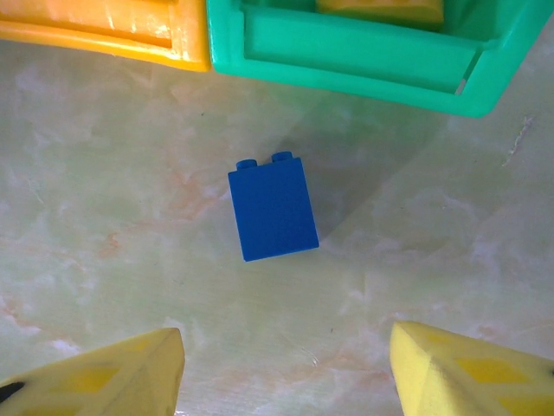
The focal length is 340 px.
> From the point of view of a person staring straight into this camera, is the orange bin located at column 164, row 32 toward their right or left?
Right.
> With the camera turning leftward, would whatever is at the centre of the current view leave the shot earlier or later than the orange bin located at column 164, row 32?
Earlier.
